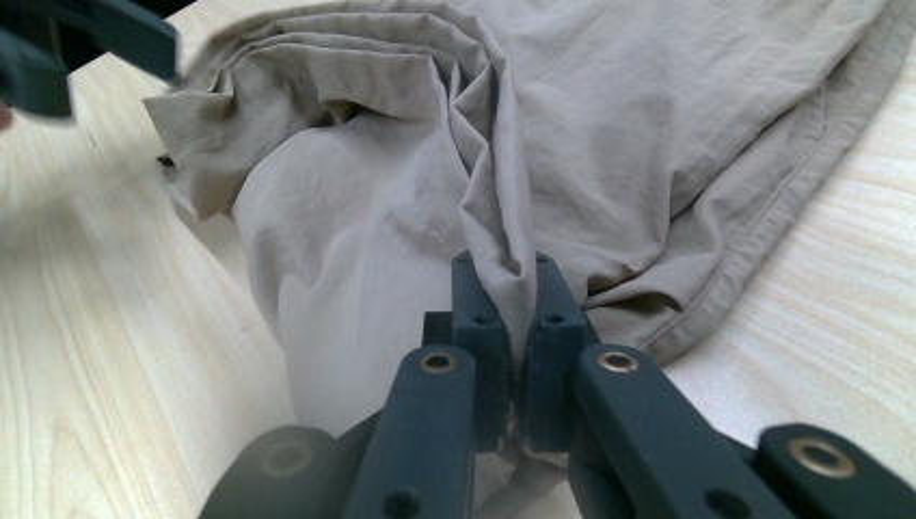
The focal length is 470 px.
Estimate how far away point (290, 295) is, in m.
0.177
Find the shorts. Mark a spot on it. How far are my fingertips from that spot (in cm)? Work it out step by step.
Where the fingertips would meet: pixel (494, 295), depth ≈ 11.2 cm
Shorts: pixel (668, 130), depth ≈ 17.3 cm
Ahead = object depth - fingertip depth = 17.3 - 11.2 = 6.1 cm
Right of the fingertips ≈ 7.0 cm
Down from the fingertips ≈ -5.6 cm
Total distance = √(ahead² + right² + down²) = √(6.1² + 7.0² + (-5.6)²) = 10.8 cm
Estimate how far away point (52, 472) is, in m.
0.176
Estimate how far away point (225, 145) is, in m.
0.219
